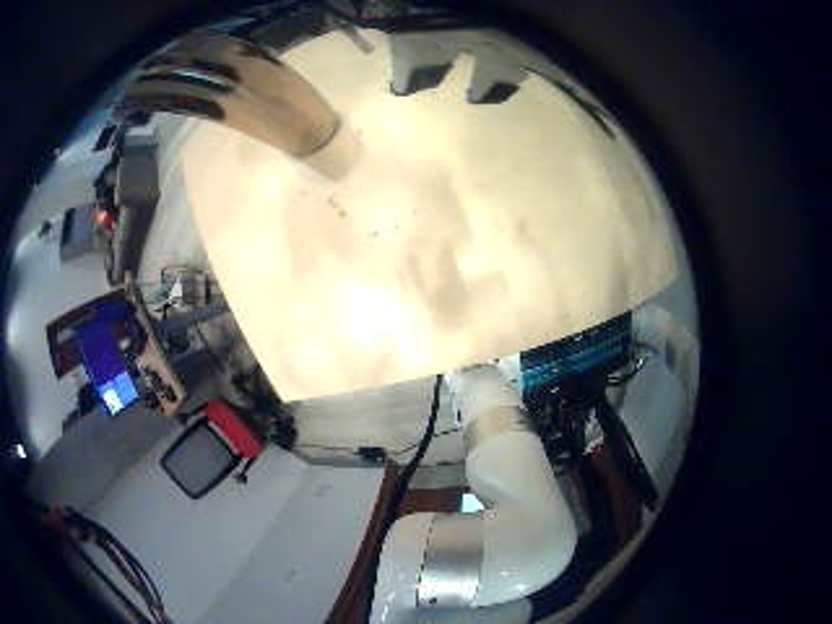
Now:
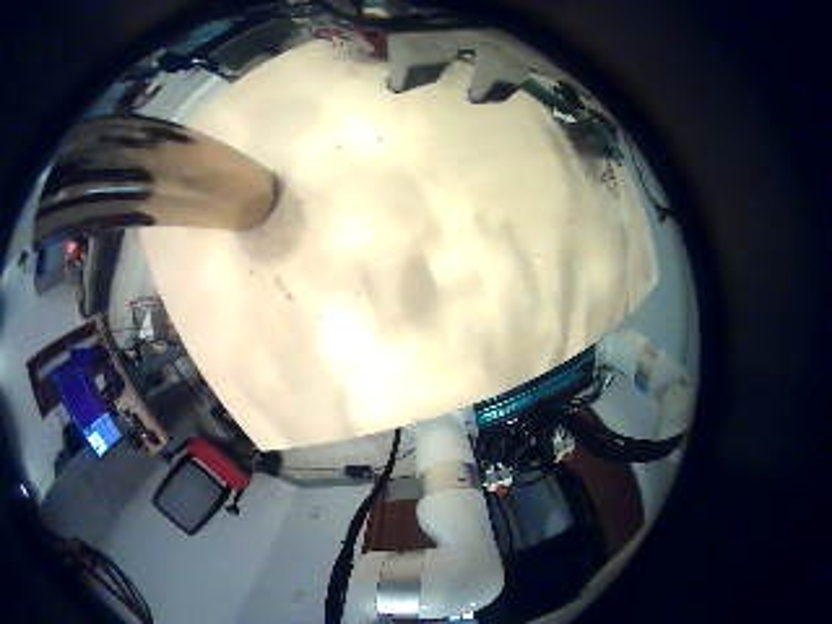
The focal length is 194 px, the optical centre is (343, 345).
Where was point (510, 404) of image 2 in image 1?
[554, 368]
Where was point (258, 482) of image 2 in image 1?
[271, 454]
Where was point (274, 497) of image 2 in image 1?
[284, 472]
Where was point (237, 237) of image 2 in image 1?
[291, 163]
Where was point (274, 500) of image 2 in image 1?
[284, 474]
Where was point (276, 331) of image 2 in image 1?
[322, 254]
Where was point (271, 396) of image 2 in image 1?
[305, 332]
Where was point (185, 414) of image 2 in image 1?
[205, 381]
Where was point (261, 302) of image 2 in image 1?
[309, 224]
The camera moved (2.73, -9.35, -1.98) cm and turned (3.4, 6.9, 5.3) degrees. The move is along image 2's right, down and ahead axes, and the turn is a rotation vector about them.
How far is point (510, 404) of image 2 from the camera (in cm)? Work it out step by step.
Same point in image 1: (554, 368)
Lens distortion: too large to triangulate
Depth by eye ≈ 30.7 cm
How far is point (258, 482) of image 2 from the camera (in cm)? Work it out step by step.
Same point in image 1: (271, 454)
Lens distortion: too large to triangulate
Depth by eye ≈ 158.1 cm
